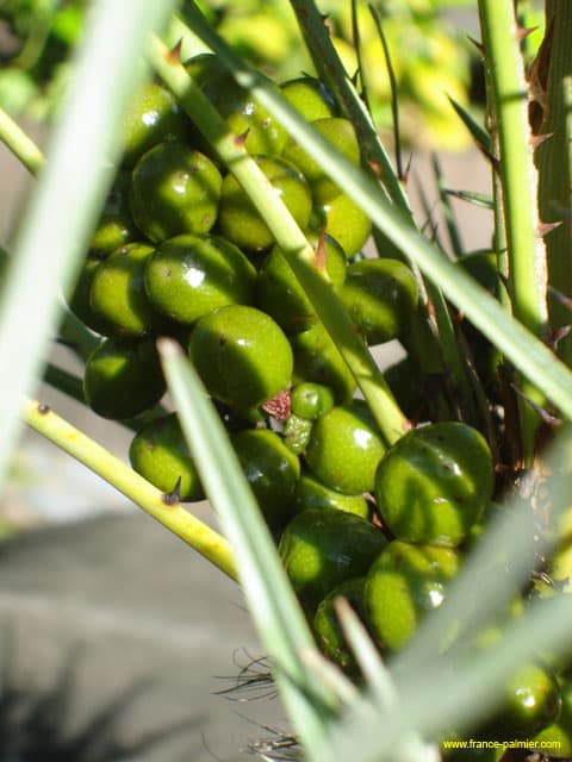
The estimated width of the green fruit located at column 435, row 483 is 0.8 inches.
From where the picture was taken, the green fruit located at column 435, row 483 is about 9.3 inches away.
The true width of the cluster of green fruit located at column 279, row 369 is 2.3 inches.
